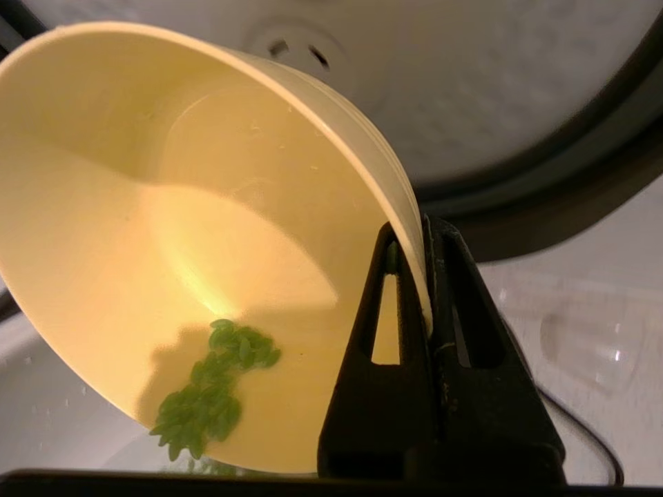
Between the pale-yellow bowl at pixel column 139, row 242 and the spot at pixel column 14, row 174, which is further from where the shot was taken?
pale-yellow bowl at pixel column 139, row 242
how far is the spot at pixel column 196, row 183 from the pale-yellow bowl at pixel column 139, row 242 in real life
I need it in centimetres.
4
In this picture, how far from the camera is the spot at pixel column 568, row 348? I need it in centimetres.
42
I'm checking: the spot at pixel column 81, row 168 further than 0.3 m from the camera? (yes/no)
no
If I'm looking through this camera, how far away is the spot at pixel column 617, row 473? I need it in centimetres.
34
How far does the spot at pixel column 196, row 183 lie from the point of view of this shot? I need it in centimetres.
18
